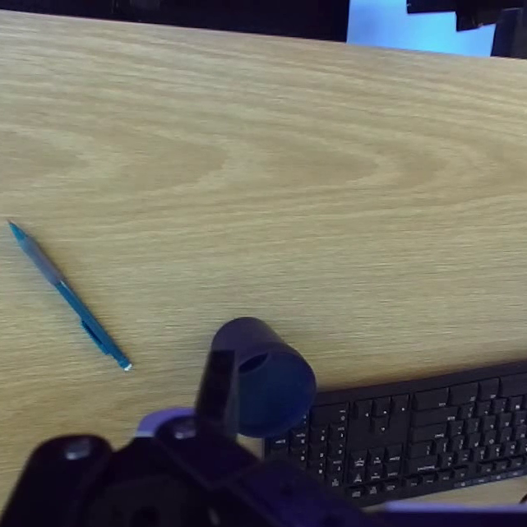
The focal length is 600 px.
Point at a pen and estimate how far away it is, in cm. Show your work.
Position in the image: (27, 243)
Endpoints: (9, 220), (126, 370)
Span in pixels = √((126 − 9)² + (370 − 220)²) = 190 px
Real span ≈ 14.4 cm
Depth = focal length × real span ÷ span in pixels = 600 × 14.4 ÷ 190 = 45.5 cm
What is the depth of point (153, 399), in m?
0.51
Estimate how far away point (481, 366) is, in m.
0.60
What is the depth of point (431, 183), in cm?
50.5
